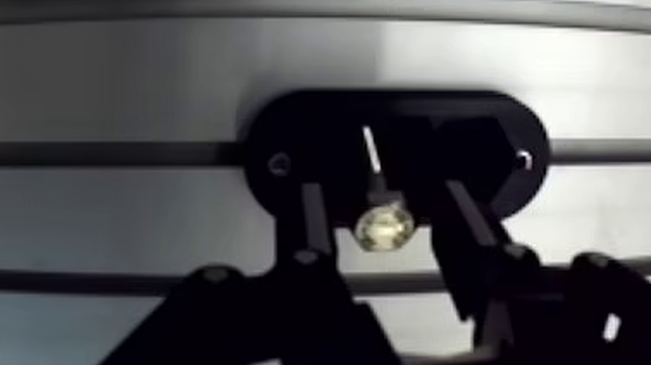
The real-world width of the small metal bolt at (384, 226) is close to 1.6 cm.
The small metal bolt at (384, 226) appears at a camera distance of 17.4 cm.
